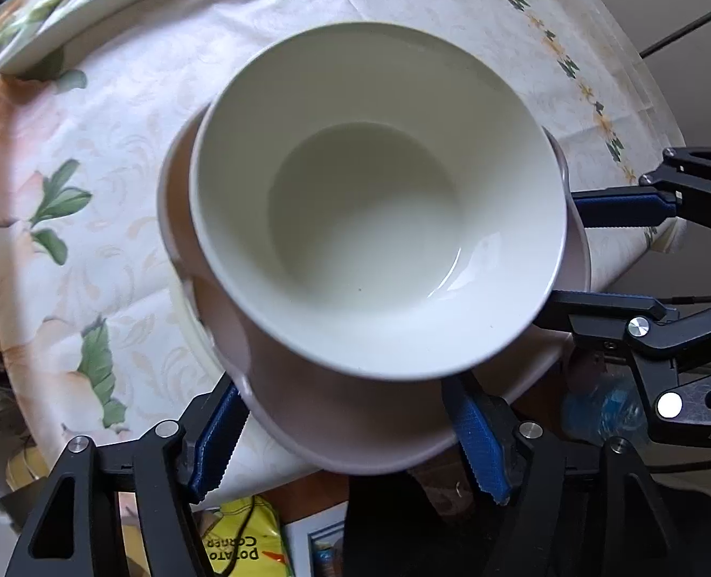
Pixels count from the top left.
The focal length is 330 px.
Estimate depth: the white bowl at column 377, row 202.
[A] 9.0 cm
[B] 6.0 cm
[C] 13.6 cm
[C] 13.6 cm

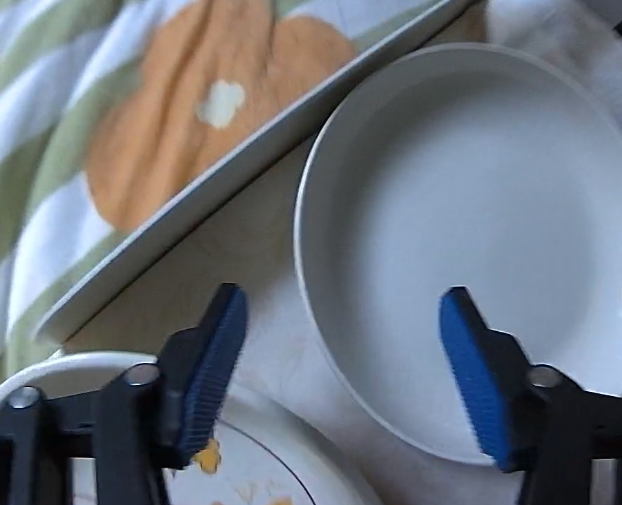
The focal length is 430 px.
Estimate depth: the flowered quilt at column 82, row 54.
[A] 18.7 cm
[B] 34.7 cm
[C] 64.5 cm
[B] 34.7 cm

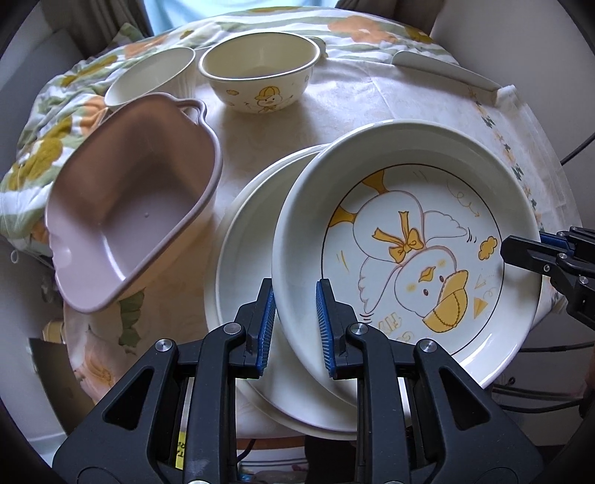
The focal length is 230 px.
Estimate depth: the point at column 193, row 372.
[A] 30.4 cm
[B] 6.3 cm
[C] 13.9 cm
[B] 6.3 cm

